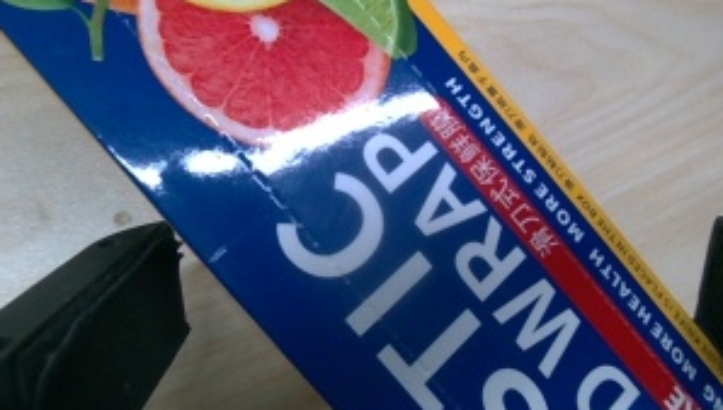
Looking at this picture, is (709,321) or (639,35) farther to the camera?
(639,35)

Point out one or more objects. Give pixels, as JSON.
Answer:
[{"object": "box", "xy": [394, 241]}]

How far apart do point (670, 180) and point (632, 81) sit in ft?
0.109

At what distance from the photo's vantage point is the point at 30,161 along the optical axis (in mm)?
111

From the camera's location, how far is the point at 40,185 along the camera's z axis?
0.364ft

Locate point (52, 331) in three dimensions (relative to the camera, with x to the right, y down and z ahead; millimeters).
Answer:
(-35, 14, 61)

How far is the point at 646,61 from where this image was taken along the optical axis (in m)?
0.163

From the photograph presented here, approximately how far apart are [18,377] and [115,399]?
0.020 meters

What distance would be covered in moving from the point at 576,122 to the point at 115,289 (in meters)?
0.129

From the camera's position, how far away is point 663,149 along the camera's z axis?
6.23 inches

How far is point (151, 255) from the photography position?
83 millimetres

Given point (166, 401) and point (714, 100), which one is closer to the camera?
point (166, 401)

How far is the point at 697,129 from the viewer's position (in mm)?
164

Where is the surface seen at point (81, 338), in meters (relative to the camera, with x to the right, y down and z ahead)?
(-0.034, 0.016, 0.065)

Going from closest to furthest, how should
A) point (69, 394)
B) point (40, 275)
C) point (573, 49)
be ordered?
point (69, 394) < point (40, 275) < point (573, 49)

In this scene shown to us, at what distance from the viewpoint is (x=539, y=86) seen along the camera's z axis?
0.492ft

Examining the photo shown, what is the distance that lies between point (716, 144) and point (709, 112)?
11mm

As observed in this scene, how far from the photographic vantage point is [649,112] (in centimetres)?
15.9
